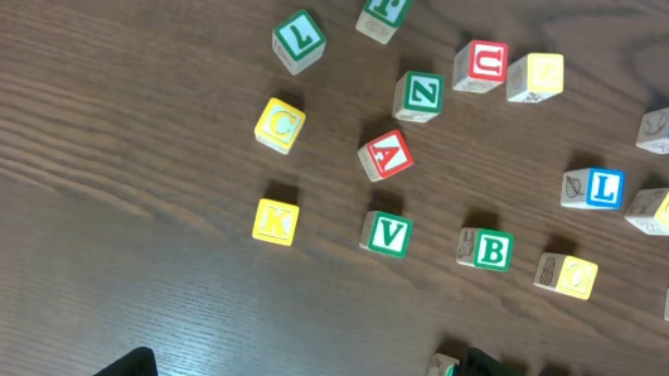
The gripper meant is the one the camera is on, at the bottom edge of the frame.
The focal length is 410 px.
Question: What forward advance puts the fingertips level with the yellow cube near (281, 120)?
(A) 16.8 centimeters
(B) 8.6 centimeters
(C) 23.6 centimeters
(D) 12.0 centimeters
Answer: C

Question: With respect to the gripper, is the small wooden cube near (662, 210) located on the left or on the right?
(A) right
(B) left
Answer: A

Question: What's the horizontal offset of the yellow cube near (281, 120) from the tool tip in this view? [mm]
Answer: left: 16 millimeters

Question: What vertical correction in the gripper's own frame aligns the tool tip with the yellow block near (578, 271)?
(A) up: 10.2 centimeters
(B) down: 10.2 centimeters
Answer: B

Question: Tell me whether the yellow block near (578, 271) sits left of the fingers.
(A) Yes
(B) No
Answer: B

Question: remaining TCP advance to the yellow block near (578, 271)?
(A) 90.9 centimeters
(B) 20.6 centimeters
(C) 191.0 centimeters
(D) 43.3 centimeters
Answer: B

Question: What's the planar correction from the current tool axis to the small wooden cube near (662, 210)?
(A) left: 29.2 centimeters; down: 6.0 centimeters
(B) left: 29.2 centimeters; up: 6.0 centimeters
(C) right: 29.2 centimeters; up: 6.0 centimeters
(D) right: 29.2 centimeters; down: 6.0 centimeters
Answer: D

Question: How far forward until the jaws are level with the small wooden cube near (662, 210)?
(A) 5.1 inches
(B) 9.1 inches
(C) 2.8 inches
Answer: B

